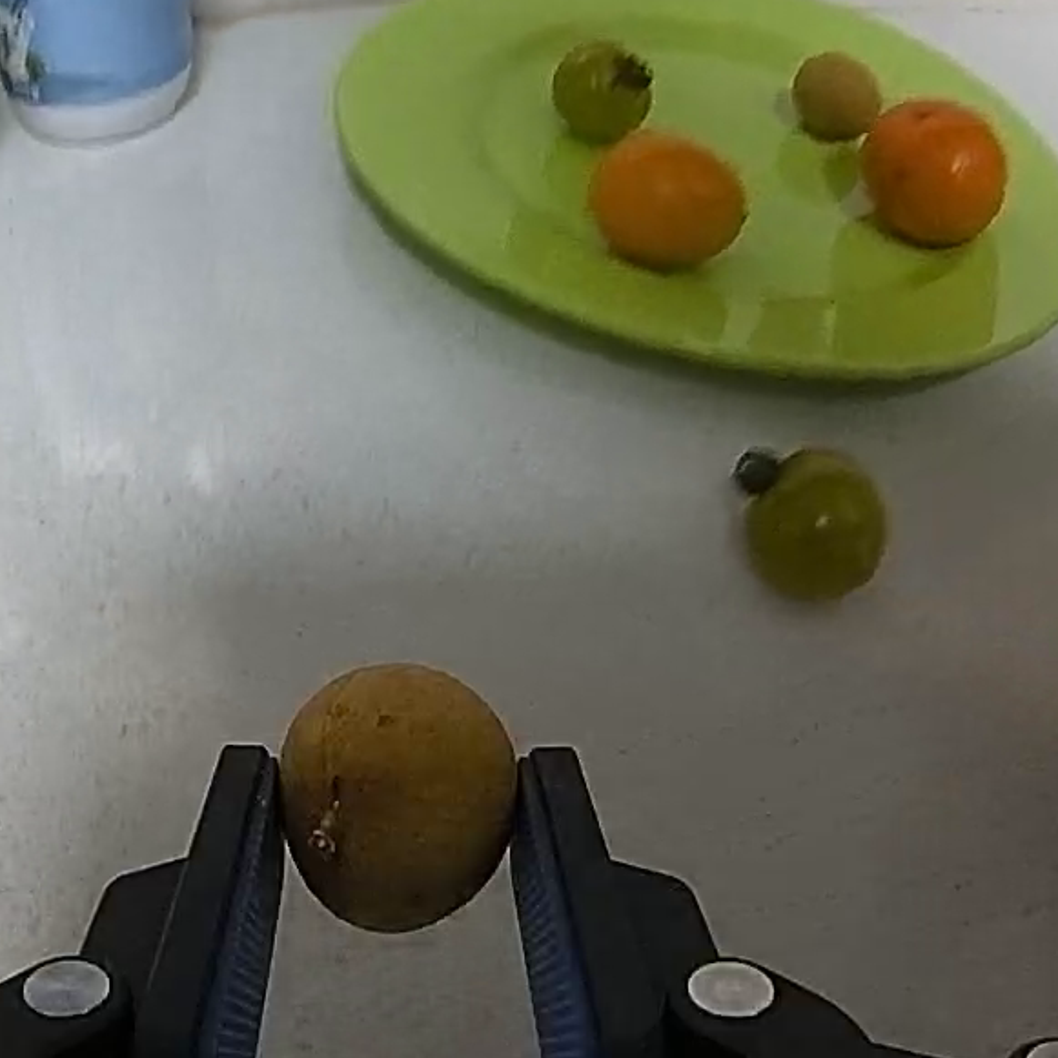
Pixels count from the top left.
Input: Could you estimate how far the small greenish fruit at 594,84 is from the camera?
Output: roughly 29.4 cm
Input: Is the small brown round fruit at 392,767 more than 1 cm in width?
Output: yep
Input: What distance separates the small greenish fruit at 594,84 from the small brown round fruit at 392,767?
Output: roughly 24.0 cm
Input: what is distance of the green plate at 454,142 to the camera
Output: roughly 29.4 cm
